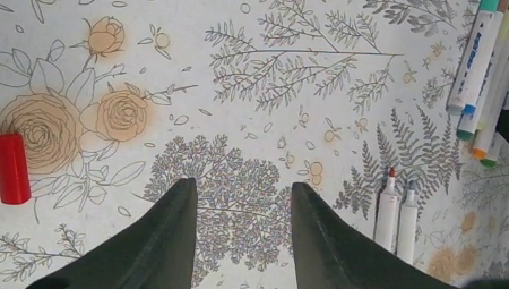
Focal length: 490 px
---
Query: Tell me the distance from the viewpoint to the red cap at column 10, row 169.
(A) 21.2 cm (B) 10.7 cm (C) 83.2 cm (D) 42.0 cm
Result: (A) 21.2 cm
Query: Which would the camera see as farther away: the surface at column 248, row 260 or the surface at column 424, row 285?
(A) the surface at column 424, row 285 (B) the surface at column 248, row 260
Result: (B) the surface at column 248, row 260
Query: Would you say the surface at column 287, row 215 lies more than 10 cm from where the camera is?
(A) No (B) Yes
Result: (B) Yes
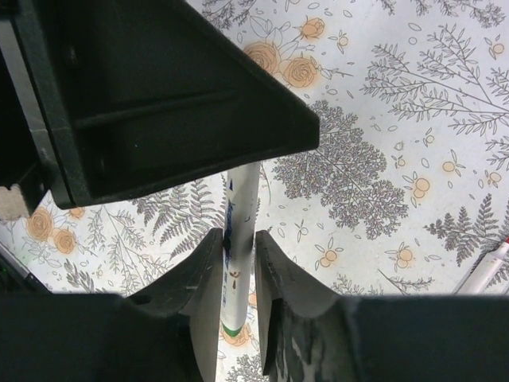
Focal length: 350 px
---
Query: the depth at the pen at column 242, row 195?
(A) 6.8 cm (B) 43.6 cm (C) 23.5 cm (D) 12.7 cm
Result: (D) 12.7 cm
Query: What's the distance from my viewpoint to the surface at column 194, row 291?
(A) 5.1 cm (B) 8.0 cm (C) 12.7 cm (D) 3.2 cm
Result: (B) 8.0 cm
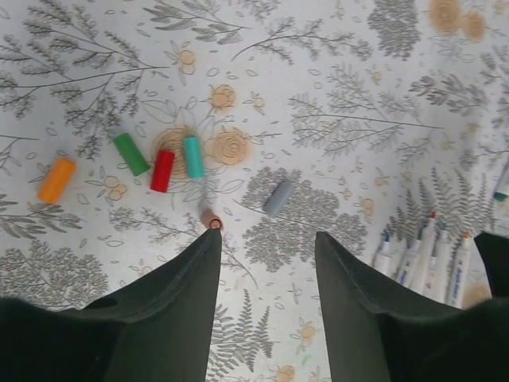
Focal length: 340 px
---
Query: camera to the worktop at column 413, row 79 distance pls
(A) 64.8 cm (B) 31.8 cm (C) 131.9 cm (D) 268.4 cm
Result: (B) 31.8 cm
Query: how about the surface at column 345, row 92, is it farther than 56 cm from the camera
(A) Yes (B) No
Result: (B) No
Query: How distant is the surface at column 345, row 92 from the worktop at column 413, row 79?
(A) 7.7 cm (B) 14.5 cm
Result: (A) 7.7 cm
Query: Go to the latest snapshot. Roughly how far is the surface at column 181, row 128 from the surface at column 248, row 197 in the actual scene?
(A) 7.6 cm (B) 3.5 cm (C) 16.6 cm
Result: (A) 7.6 cm
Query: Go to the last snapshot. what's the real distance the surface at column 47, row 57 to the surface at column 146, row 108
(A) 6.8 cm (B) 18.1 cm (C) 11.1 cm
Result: (A) 6.8 cm
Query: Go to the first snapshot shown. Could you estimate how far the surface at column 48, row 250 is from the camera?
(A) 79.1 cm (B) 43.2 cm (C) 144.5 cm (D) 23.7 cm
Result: (D) 23.7 cm
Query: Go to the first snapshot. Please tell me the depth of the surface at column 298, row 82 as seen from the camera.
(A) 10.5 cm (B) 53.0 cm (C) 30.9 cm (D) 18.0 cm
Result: (C) 30.9 cm
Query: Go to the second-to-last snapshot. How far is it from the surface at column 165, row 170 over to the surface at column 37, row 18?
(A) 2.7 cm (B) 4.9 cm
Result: (B) 4.9 cm
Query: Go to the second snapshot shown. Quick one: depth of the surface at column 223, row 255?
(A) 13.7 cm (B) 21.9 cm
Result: (A) 13.7 cm
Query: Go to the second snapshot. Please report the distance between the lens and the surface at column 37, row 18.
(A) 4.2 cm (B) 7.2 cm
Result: (B) 7.2 cm
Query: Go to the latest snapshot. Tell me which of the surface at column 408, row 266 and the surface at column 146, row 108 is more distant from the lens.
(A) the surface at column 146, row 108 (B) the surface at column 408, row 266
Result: (B) the surface at column 408, row 266
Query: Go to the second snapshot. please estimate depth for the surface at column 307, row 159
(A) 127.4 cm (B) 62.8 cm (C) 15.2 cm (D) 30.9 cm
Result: (D) 30.9 cm
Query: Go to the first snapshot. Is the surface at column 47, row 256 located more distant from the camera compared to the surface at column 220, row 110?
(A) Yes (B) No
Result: (B) No
